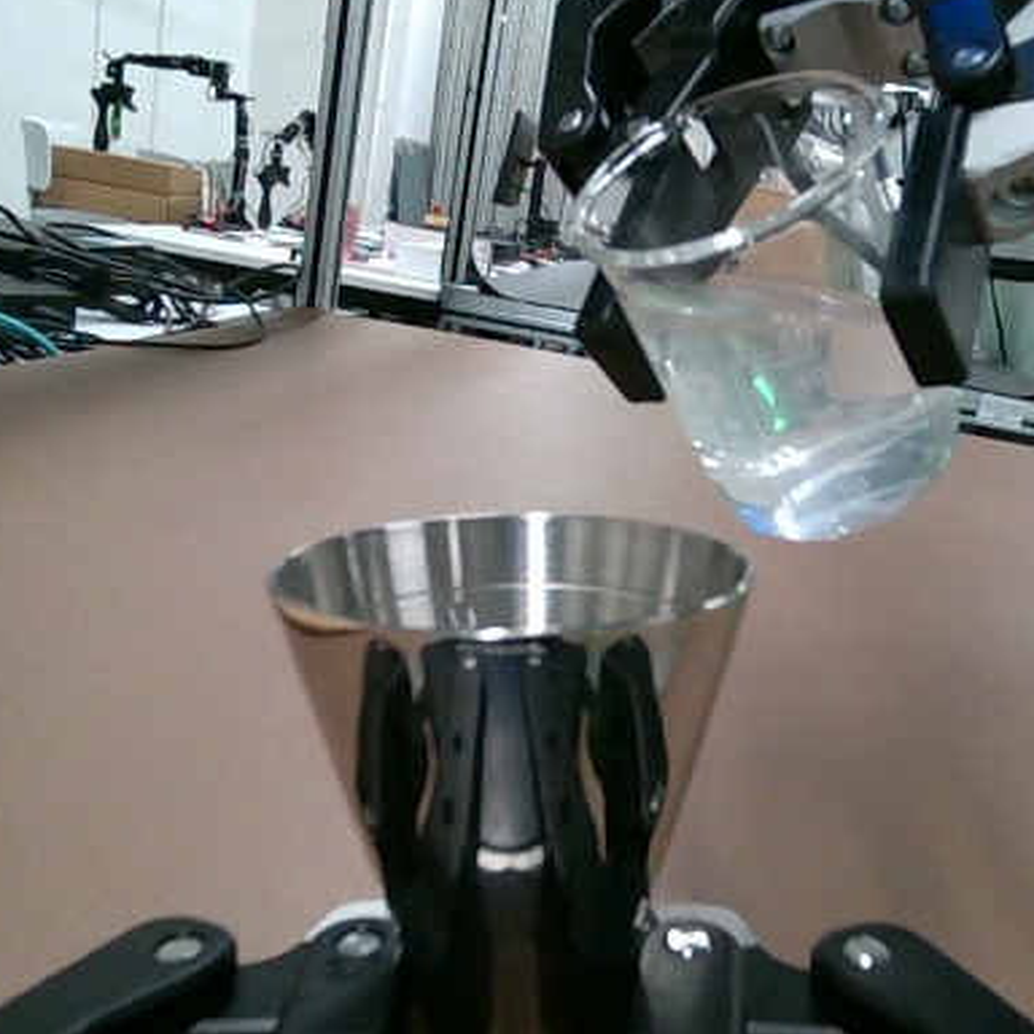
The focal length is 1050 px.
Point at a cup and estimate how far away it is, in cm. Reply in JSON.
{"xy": [733, 189], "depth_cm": 21.3}
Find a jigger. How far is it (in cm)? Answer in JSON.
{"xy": [507, 671], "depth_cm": 9.2}
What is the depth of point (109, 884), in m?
0.260
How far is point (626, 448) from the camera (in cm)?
84.9
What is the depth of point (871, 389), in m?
0.195
